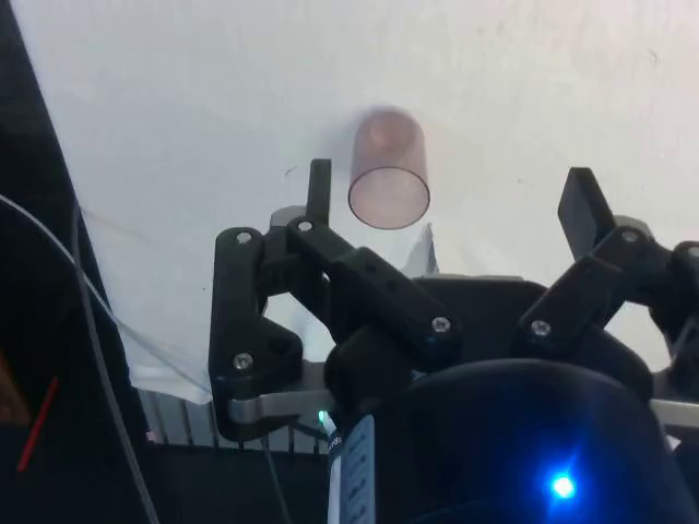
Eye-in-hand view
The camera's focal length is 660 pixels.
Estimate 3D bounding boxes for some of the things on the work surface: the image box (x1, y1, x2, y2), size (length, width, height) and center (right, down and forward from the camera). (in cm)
pink transparent cup: [348, 108, 430, 229], [6.4, 6.2, 8.8], [3.6, -8.5, 59.2] cm

